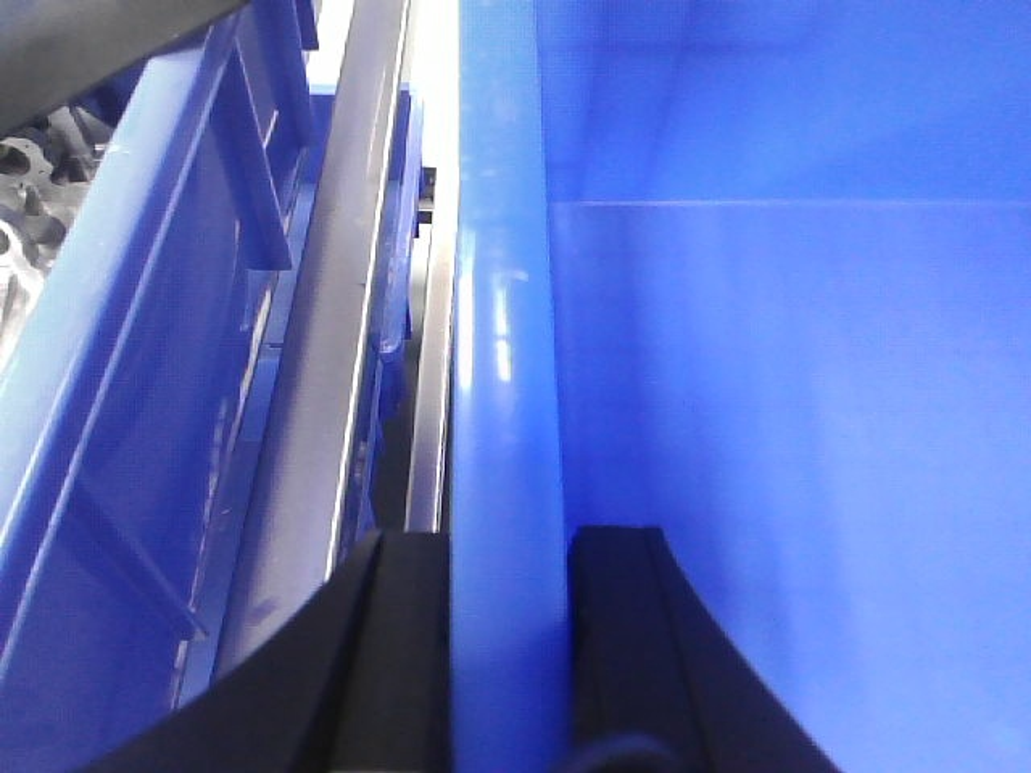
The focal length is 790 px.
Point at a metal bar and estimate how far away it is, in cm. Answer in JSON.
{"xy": [302, 487], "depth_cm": 30.9}
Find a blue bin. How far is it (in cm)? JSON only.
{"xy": [743, 334], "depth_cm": 30.0}
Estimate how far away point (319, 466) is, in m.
0.314
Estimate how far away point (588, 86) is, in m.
0.276
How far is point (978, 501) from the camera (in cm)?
28.1
